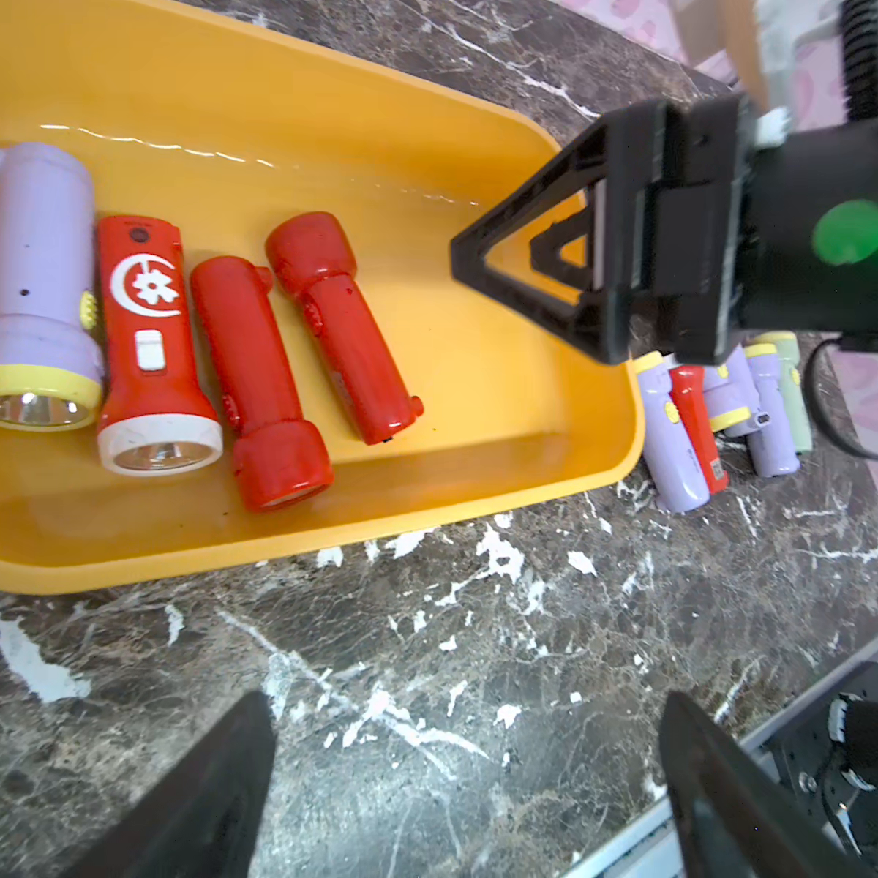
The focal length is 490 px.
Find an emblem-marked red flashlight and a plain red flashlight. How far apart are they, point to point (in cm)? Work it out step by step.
Emblem-marked red flashlight: pixel (151, 341), depth: about 21.9 cm
Plain red flashlight: pixel (257, 380), depth: about 23.9 cm
Offset across the image: about 4.2 cm
Depth offset = 23.9 - 21.9 = 2.0 cm
Straight-line distance = sqrt(offset across the image^2 + depth offset^2) = sqrt(4.2^2 + 2.0^2) = 4.7 cm
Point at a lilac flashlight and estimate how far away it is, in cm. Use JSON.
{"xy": [34, 304], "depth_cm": 20.0}
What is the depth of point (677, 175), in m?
0.140
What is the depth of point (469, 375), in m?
0.344
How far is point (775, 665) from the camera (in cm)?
43.0
